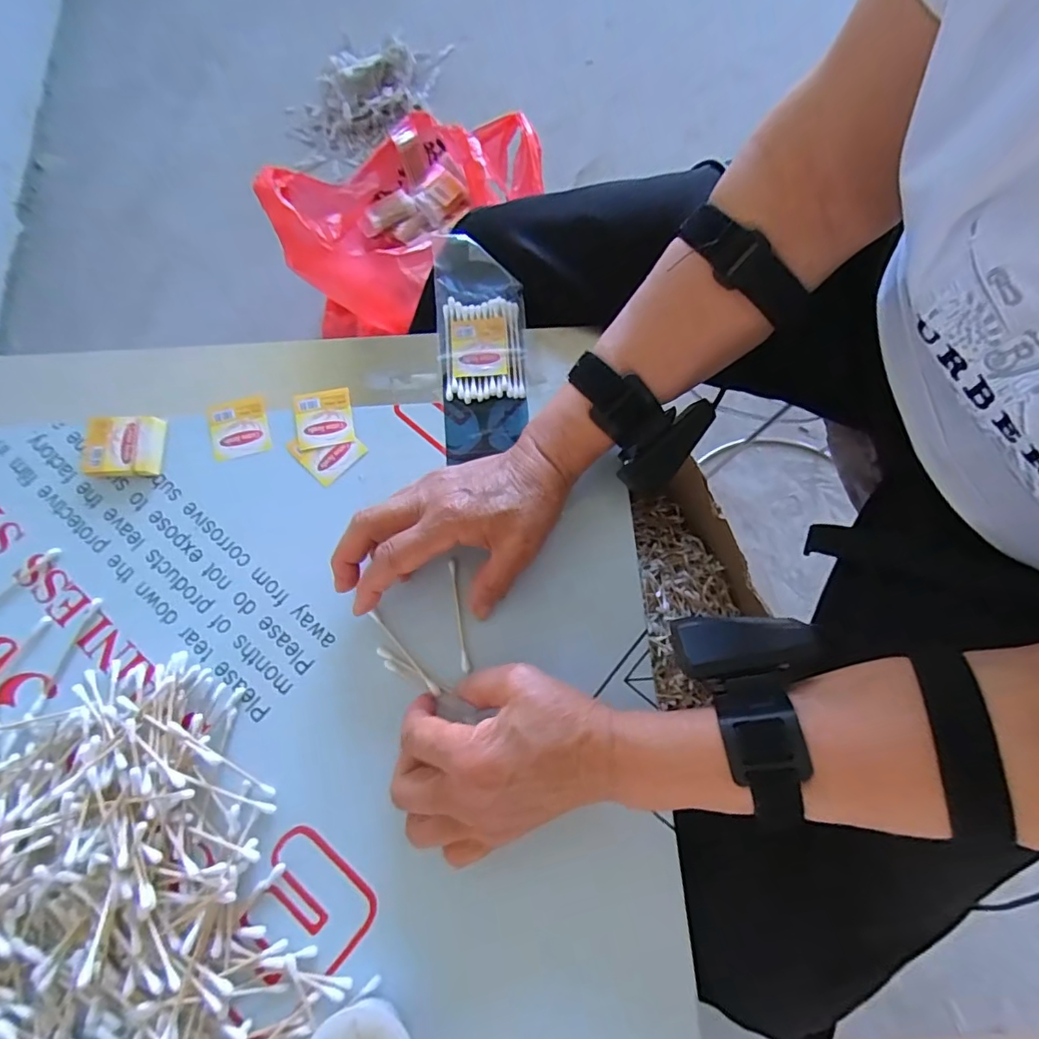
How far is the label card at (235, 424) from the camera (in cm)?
38.1
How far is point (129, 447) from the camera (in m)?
0.36
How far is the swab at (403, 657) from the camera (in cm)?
34.2
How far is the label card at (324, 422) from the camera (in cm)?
38.4
